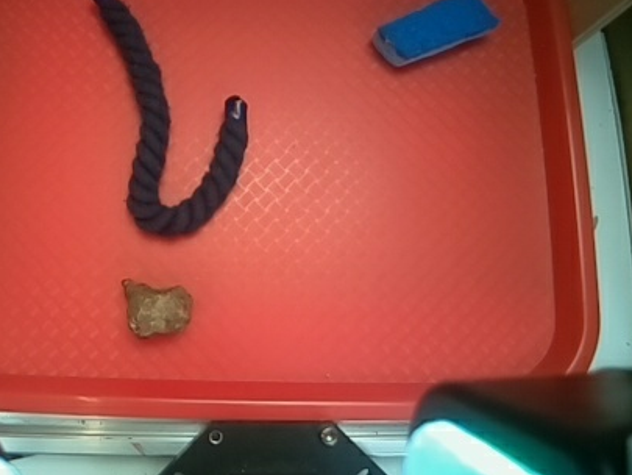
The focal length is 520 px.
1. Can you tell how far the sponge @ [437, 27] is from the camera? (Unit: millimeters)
About 322mm
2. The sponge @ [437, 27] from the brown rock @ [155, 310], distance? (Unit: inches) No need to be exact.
About 9in
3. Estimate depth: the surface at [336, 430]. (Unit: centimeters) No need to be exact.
About 27cm
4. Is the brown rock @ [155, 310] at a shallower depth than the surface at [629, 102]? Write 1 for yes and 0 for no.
1
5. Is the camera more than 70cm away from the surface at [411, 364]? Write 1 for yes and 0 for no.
0
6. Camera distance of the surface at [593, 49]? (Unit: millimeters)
About 359mm
